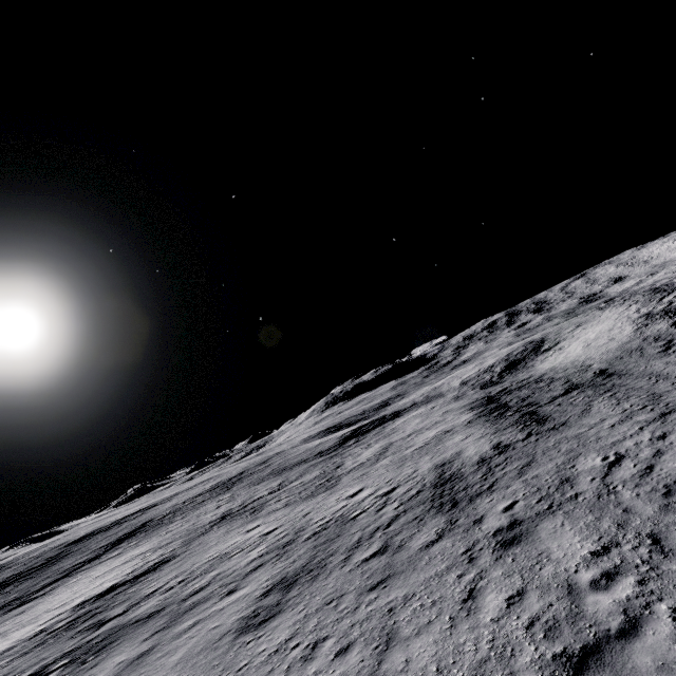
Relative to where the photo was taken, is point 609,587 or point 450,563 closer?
point 609,587

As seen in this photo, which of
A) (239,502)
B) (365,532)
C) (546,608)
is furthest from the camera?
(239,502)

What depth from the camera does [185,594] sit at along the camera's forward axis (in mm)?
16250

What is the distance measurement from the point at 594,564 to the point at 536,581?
4.15 feet

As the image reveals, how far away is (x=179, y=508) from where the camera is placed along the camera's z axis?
1724 inches

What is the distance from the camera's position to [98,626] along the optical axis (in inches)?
664

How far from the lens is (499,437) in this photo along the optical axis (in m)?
18.9

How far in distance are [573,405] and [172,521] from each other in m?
40.8

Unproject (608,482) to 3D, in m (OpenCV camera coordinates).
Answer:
(8.20, 4.37, 10.23)

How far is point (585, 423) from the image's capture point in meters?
15.9

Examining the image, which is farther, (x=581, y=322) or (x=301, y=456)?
(x=581, y=322)

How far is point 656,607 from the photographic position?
5.79 meters

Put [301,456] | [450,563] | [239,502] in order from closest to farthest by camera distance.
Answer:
[450,563] < [239,502] < [301,456]

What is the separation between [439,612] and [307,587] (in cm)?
561

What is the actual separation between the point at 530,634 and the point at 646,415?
12.0 meters

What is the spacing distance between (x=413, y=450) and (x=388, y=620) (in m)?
16.4

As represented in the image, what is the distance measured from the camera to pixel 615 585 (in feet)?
21.5

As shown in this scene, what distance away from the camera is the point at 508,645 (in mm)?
6219

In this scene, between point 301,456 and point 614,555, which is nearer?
point 614,555

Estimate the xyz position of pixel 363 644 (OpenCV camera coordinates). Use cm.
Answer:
(60, 710, 782)

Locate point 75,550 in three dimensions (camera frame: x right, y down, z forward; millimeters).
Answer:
(-33756, 27372, 43469)

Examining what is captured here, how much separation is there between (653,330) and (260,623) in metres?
35.0

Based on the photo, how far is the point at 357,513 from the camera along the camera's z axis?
16.9m
